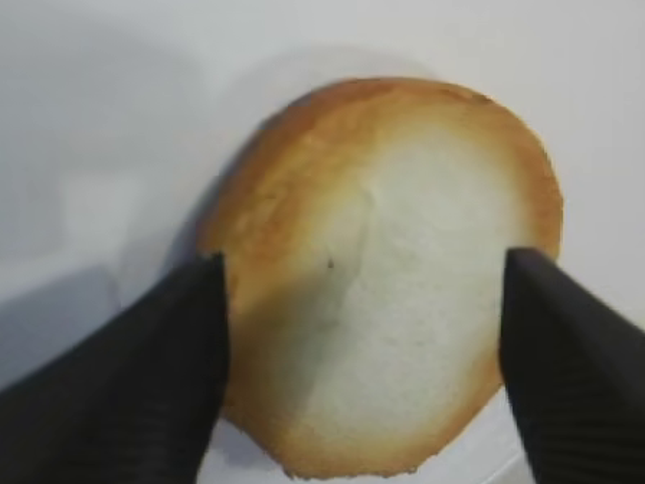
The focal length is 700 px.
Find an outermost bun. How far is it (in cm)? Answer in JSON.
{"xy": [367, 213], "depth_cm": 15.0}
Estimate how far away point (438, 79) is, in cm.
17.3
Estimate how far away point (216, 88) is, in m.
0.146
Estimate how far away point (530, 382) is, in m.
0.106
